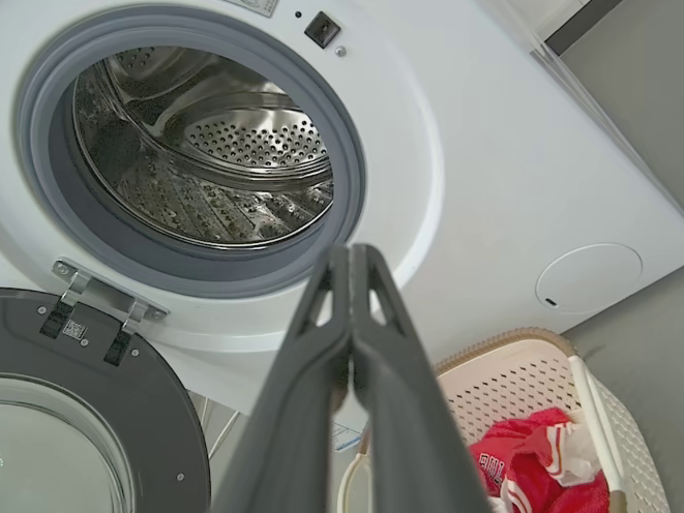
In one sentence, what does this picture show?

It shows my gripper in front of an open white washing machine, with a basket of red and white laundry next to it.

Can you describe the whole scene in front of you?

A white front-loading washing machine stands with its round door open, and the metal drum inside looks empty. Beside it is a cream perforated basket holding red and white clothes. My dark gripper reaches into the view from the bottom, and the floor is grey.

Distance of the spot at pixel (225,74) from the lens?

81.3 cm

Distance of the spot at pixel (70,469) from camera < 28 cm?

no

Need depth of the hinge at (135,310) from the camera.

62.7 cm

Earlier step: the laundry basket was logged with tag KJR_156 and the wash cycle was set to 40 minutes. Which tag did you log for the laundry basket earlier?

The laundry basket was logged with tag KJR_156.

